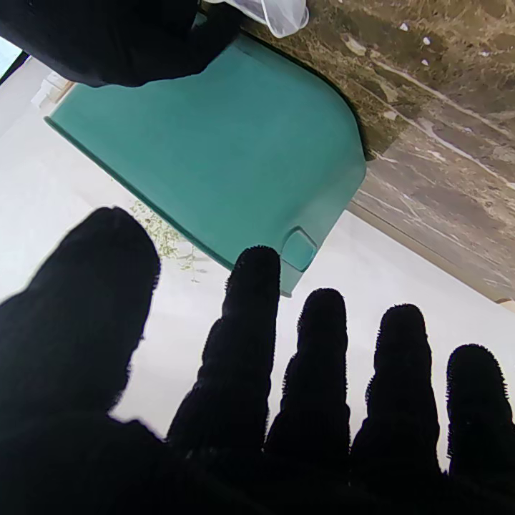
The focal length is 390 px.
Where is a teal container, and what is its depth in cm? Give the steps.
Position in the image: (230, 145)
Endpoints: (160, 215), (289, 61)
Span in pixels = sqrt((289 - 160)^2 + (215 - 61)^2) = 201 px
Real span ≈ 14.0 cm
Depth = focal length * real span / span in pixels = 390 * 14.0 / 201 = 27.2 cm
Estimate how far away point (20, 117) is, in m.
0.893
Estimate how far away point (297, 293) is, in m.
0.635
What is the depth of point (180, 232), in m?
0.258
